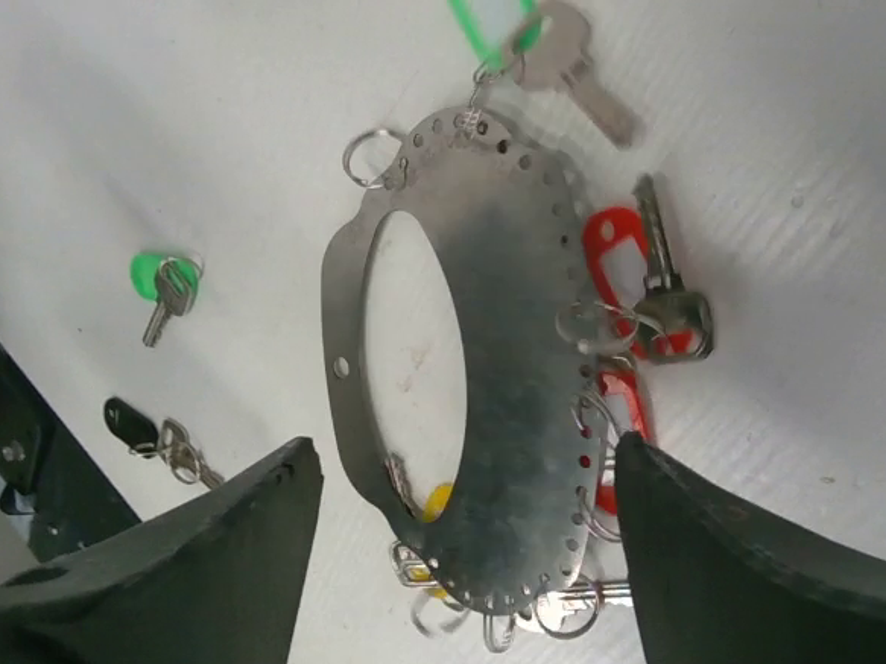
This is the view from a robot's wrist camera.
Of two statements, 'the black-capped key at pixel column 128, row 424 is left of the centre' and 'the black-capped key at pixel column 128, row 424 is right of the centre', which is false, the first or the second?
The second
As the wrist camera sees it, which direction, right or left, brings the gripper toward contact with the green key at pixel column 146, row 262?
Left
